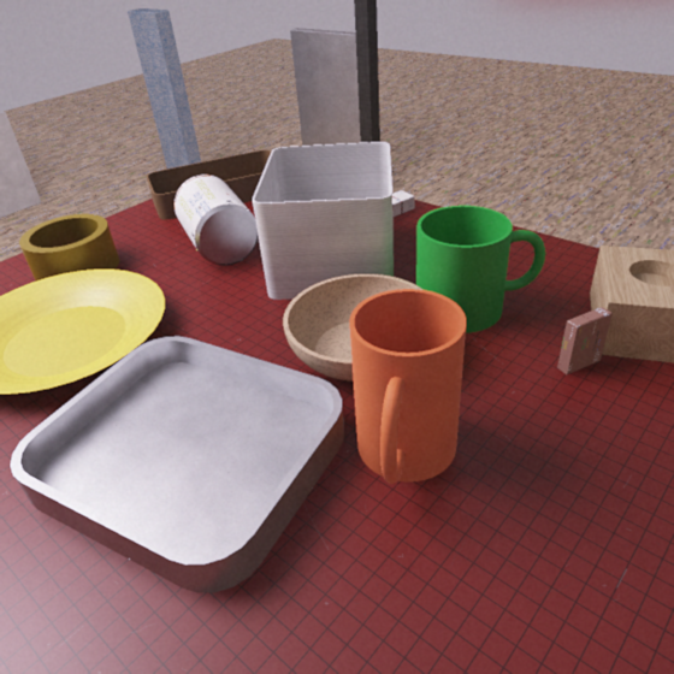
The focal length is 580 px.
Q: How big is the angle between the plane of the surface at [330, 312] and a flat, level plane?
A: 49°.
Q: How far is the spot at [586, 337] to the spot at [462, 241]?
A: 0.160 m.
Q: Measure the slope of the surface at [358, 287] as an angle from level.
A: 76°.
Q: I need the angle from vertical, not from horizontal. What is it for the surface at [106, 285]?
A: 62°.
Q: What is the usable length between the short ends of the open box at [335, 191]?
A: 0.153 m.
